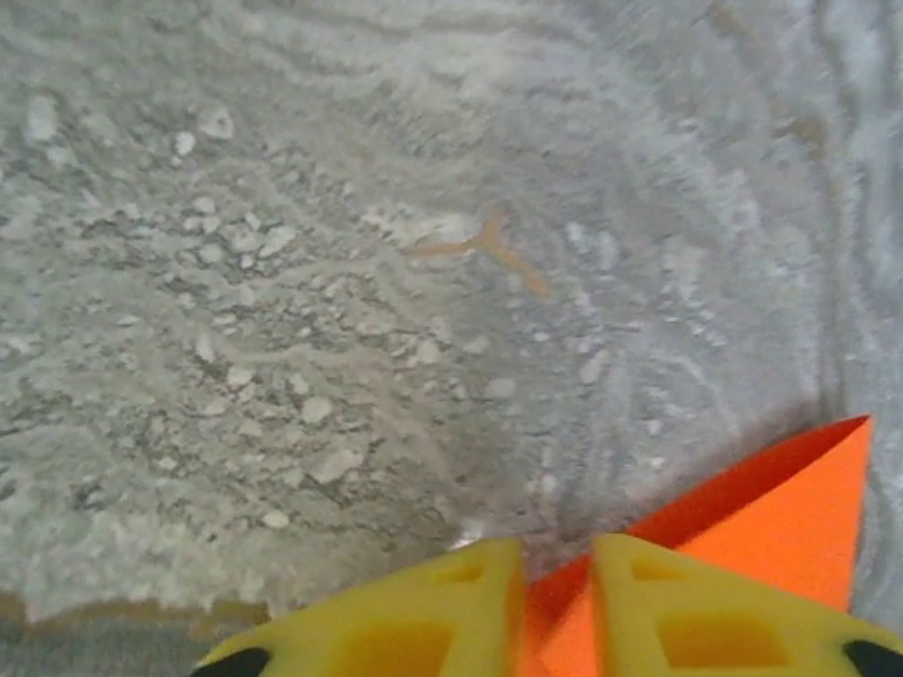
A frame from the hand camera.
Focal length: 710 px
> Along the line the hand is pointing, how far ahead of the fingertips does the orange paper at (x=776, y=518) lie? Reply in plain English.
Along where the gripper points, the separation between its tips and the orange paper at (x=776, y=518) is 2.7cm.
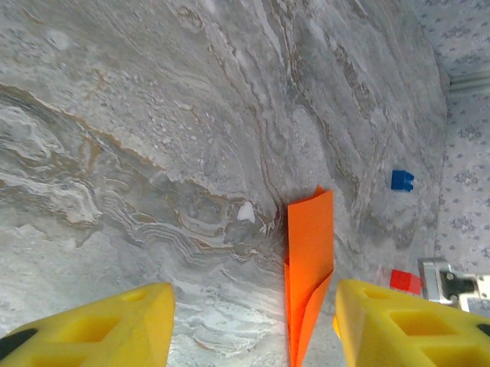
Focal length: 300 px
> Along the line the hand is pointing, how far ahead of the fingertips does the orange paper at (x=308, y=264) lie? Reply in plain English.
Along where the gripper points, the separation between its tips and the orange paper at (x=308, y=264) is 18.5cm.
